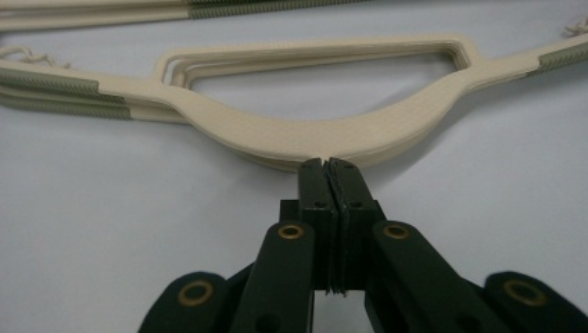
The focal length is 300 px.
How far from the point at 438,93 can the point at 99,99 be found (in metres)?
0.161

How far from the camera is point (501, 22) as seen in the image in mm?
171

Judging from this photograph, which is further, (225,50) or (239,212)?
(225,50)

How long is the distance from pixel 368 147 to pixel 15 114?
0.187 m

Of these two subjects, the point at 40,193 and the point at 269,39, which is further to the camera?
the point at 269,39

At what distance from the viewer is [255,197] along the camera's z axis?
13.4 centimetres

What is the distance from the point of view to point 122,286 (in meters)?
0.121

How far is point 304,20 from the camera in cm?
18.1

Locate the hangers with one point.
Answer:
(312, 136)

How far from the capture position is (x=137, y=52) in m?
0.177

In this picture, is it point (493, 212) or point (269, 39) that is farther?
point (269, 39)

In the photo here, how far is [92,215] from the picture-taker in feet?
0.443

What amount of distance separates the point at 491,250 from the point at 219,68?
156 millimetres

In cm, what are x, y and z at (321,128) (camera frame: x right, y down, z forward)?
(1.0, -1.4, 11.4)

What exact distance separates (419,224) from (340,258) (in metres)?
0.061

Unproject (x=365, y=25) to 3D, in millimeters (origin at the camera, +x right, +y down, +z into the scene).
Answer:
(42, -83, 176)

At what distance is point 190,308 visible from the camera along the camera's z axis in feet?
0.178

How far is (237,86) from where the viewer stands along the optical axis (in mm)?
162
